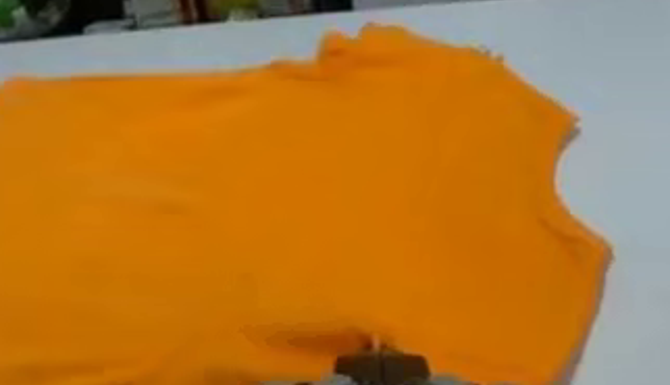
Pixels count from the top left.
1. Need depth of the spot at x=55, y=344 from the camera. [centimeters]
36.6
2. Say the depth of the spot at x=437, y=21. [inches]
30.0
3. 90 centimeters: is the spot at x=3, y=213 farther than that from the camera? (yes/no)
no
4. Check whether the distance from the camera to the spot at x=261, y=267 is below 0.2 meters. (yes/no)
no
